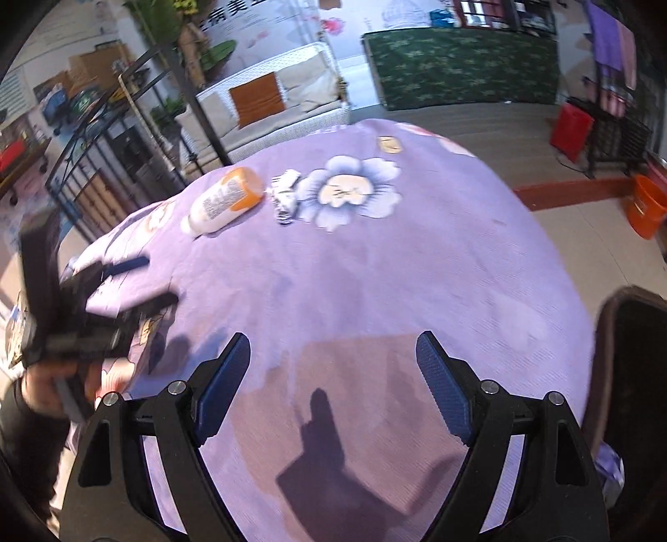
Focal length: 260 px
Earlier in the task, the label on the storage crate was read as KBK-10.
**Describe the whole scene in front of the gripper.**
A table with a purple floral cloth fills most of the view, with a white and orange container and a small crumpled item near its far side. Another gripper is held by a hand on the left, and a dark bin stands on the right. Behind the table are a light sofa with cushions, a camouflage-patterned covering and a red-orange bucket.

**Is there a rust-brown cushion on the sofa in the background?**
Yes, a rust-brown cushion is on the sofa.

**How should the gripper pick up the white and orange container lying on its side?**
Grip it gently around its middle.

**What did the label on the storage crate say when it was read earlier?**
The storage crate's label was read as KBK-10.

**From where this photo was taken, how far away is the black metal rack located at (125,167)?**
44.4 in

